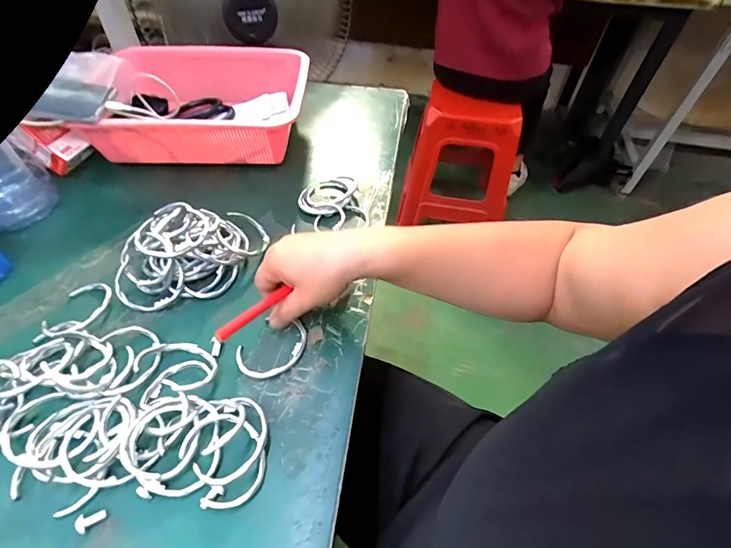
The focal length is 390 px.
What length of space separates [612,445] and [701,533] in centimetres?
3.7

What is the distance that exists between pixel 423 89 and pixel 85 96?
1.99 metres

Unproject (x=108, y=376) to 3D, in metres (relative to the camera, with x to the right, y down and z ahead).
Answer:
(-0.223, 0.089, 0.339)

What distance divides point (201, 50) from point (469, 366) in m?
1.02

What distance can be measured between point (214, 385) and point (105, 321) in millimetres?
141

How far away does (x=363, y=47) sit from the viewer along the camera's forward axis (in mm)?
1893

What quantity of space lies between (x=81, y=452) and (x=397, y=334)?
0.95 meters

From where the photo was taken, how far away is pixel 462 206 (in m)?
1.35

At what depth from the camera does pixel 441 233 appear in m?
0.35

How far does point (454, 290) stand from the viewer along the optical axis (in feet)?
1.18

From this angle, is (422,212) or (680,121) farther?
(680,121)

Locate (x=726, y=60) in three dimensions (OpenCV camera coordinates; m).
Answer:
(1.377, -0.817, 1.490)

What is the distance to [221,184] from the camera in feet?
1.71

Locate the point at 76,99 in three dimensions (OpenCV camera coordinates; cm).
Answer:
(-33.2, -20.0, 44.9)

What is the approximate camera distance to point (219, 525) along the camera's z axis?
10.92 inches

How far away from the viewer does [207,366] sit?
1.136ft

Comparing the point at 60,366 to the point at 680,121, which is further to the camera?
the point at 680,121

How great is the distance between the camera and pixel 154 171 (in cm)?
52.9

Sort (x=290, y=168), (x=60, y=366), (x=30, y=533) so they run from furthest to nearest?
(x=290, y=168)
(x=60, y=366)
(x=30, y=533)

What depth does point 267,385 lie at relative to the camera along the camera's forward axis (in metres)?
0.34

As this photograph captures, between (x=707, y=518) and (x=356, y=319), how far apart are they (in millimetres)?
290

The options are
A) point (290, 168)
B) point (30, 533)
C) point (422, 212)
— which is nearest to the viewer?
point (30, 533)

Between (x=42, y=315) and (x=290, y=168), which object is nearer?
(x=42, y=315)
